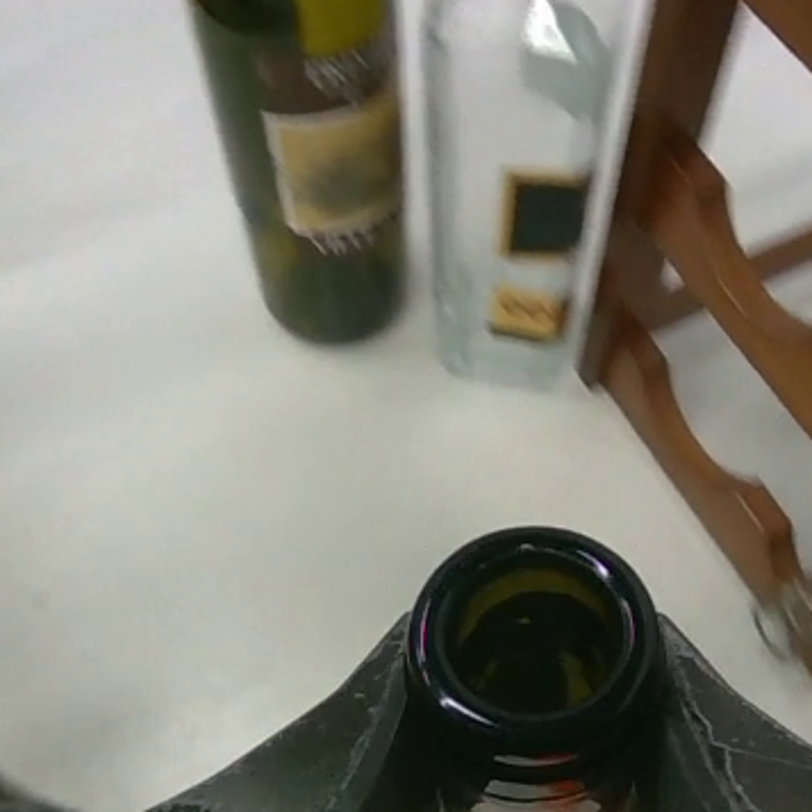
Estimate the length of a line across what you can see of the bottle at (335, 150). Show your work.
Actual size ≈ 6.8 cm
Edge pixels: (227, 161), (399, 144)
Size in the image = √((399 − 227)² + (161 − 144)²) = 173 px
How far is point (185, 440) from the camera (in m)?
0.46
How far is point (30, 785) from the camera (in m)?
0.38
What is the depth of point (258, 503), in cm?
44.4
